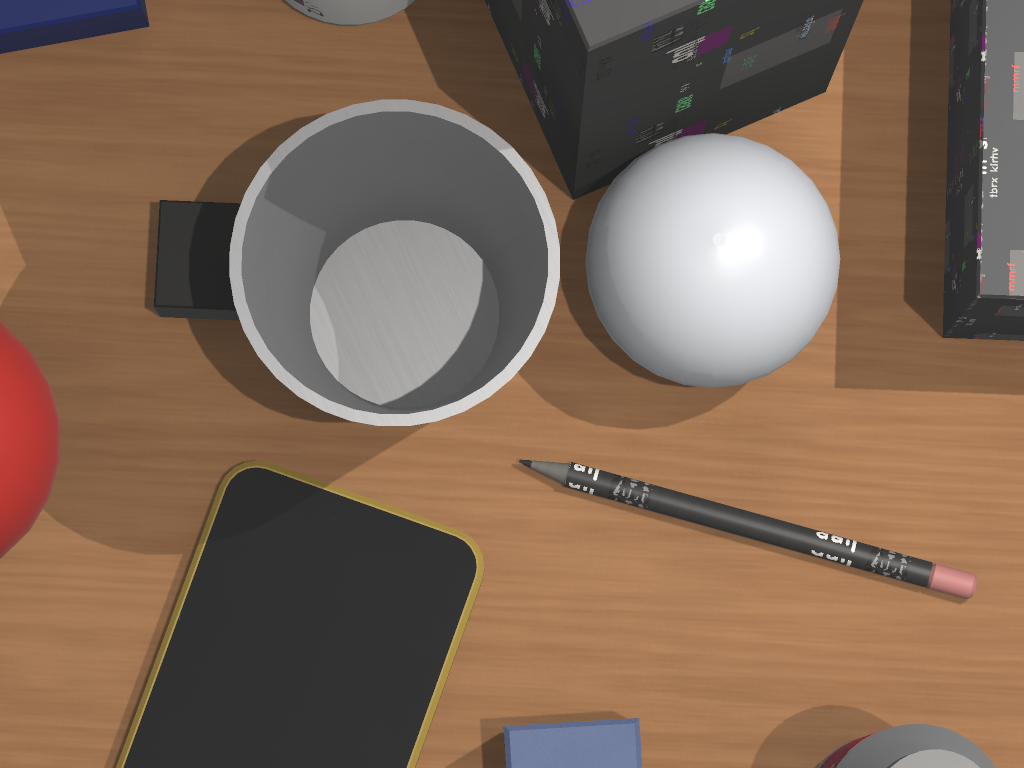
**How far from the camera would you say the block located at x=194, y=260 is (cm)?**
99.9

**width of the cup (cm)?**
8.1

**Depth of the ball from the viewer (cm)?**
95.2

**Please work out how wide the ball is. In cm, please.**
6.6

